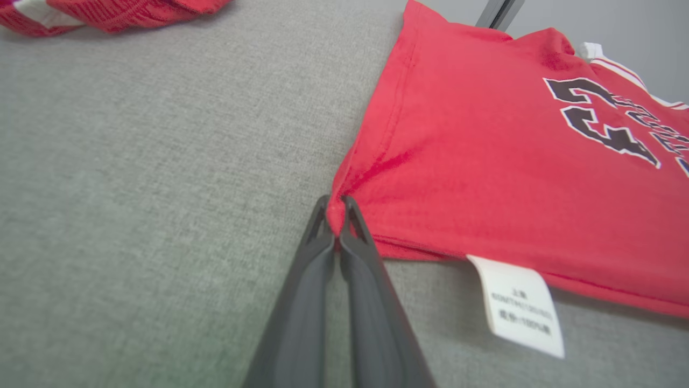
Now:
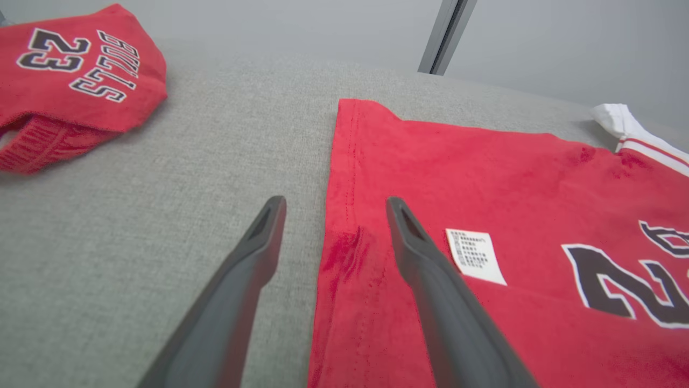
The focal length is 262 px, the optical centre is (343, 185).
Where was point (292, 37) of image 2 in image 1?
out of view
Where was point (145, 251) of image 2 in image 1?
[218, 107]
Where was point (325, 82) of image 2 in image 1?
[385, 17]
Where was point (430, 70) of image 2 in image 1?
hidden
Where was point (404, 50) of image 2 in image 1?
[454, 22]
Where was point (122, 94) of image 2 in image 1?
out of view
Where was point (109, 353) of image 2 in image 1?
[182, 175]
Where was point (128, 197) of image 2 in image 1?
[202, 65]
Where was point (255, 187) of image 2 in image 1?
[320, 79]
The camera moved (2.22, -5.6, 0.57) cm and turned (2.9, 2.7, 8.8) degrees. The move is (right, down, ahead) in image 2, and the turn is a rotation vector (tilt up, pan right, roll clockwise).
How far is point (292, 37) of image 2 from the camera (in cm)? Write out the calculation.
In image 1: out of view, so can't triangulate
Depth by eye ≈ 57.5 cm
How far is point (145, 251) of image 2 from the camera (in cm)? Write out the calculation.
In image 1: (218, 107)
Lens distortion: small
Corrected for the turn = (218, 107) rotated by (-2.9, -2.7, -8.8) degrees = (194, 141)
Shift in y = 141 - 251 = -110 px
Pixels from centre = 141 - 185 = -44 px
Depth = (focal length · move down - pixels from centre · move ahead) / shift = (262 · (-5.6) - (-44) · 0.57) / (-110) = (-1467.2 - (-25.08)) / (-110) = -1442.12 / (-110) = 13.1 cm
